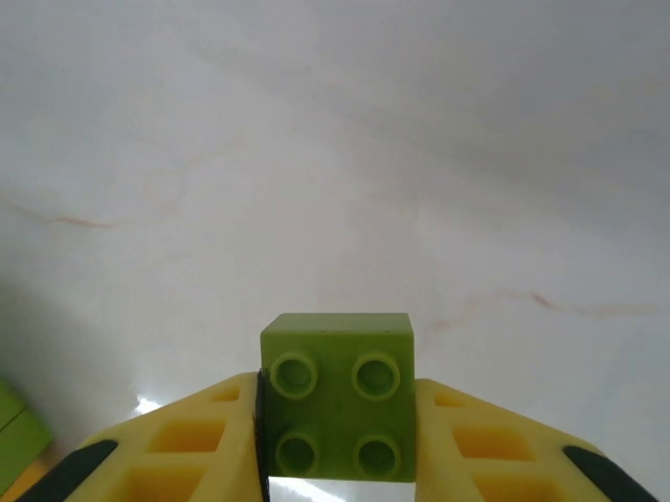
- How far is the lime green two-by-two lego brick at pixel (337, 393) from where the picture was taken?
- About 8.0 cm.
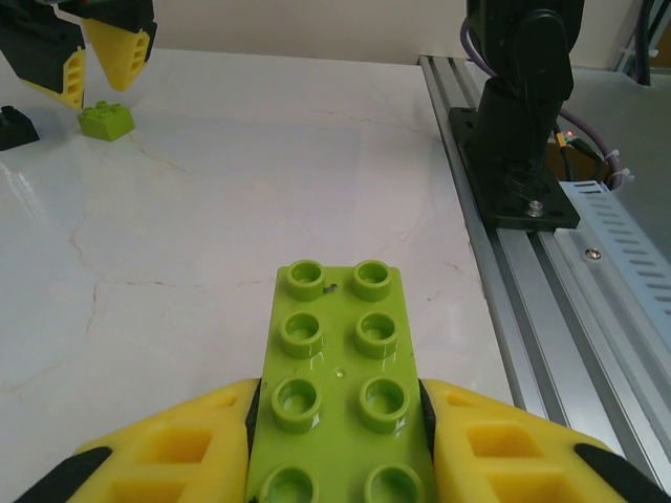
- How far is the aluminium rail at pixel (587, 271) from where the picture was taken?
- About 26.9 cm.
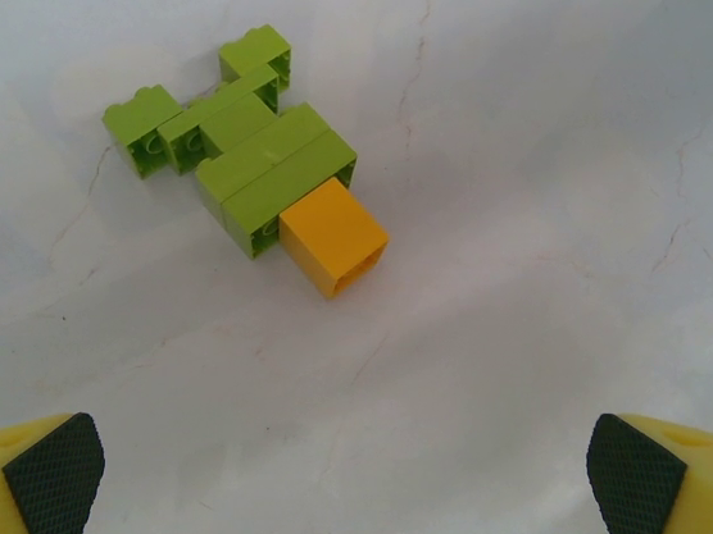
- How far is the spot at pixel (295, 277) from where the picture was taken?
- About 24.0 cm.
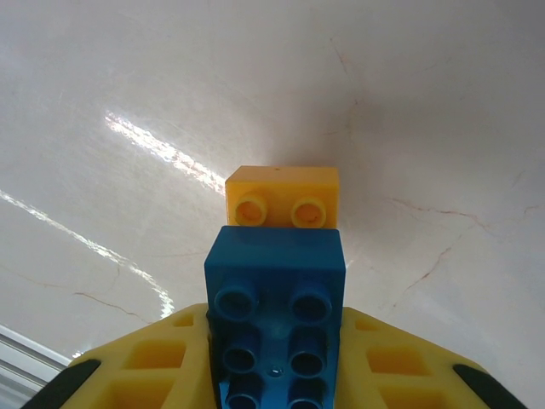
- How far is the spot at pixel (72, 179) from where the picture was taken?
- About 16.9 cm.
